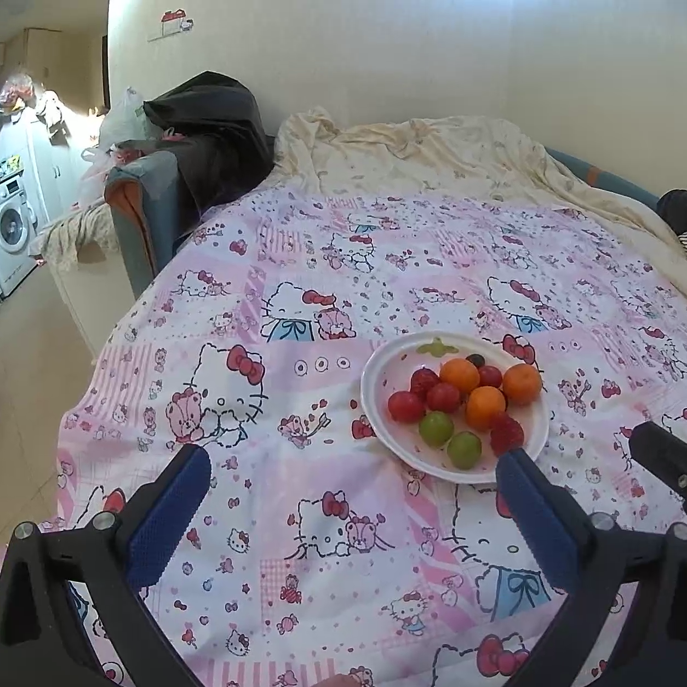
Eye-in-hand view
Operator: Hey, quick question: would the green fruit located at (436, 426) be narrow enough for the gripper if the fingers open to 80 mm?
Robot: Yep
Operator: Toward the cartoon-print cloth located at (321, 560), does the green fruit located at (436, 426) need to move up or down in the image?
Robot: down
Operator: In the picture, would the cartoon-print cloth located at (321, 560) be moved right or left to get to the green fruit located at (436, 426)?
Robot: right
